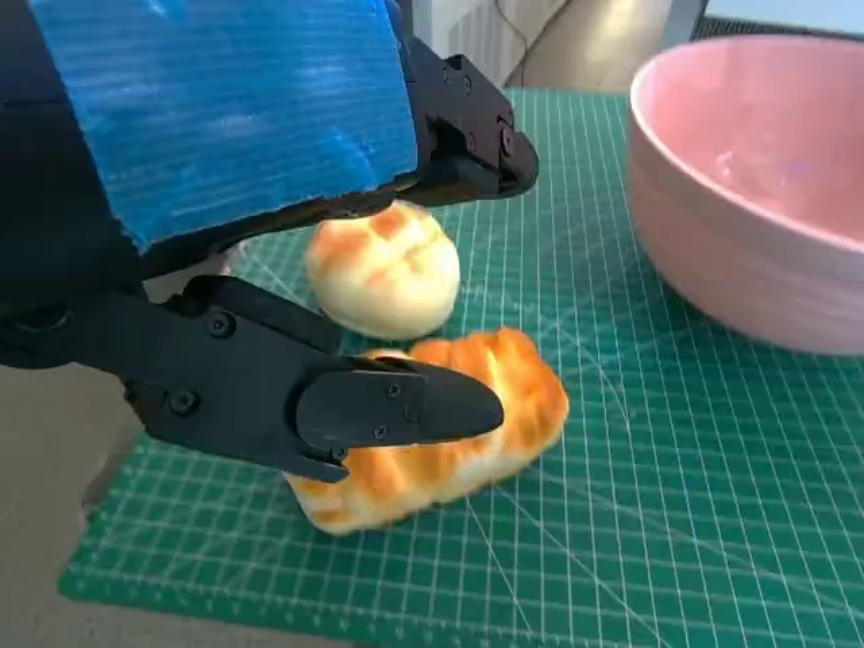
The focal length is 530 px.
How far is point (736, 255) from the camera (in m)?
0.198
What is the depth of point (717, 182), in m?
0.297
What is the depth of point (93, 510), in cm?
20.7
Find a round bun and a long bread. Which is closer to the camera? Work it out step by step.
Round bun: pixel (382, 267), depth ≈ 24.2 cm
Long bread: pixel (461, 466), depth ≈ 18.3 cm
Comparison: 18.3 < 24.2
Closer: long bread
